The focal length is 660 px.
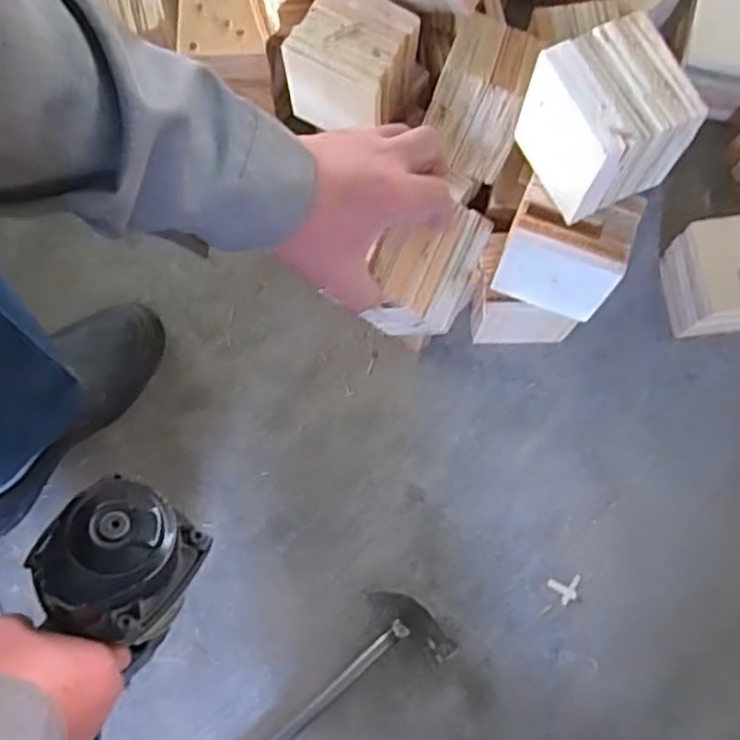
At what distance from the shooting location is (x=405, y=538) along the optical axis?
2.105ft

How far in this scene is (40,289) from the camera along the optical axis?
705 millimetres

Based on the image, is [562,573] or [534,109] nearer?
[534,109]

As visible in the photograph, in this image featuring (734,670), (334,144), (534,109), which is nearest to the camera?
(334,144)

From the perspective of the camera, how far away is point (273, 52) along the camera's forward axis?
0.65 metres

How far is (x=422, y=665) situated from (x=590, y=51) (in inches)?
20.82

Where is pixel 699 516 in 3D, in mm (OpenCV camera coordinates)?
(321, 144, 649)

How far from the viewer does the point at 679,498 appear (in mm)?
654

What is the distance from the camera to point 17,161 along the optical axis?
304 millimetres

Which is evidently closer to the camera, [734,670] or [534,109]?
[534,109]

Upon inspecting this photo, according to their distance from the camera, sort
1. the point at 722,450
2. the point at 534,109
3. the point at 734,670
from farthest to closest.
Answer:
the point at 722,450 > the point at 734,670 > the point at 534,109

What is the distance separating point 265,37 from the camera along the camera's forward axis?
2.087ft

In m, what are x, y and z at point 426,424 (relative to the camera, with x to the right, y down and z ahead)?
(0.057, 0.056, 0.670)

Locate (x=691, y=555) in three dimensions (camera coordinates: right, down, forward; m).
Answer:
(0.309, 0.179, 0.637)

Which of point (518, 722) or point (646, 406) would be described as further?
point (646, 406)

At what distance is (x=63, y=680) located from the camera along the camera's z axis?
1.233 ft

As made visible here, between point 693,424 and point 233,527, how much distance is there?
1.547 feet

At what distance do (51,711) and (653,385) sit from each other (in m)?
0.60

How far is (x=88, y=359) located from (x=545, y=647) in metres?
0.51

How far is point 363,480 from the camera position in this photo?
2.150 ft

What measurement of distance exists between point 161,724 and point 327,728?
0.15 metres

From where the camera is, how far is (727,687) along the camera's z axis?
1.927 ft

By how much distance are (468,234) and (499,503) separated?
277mm
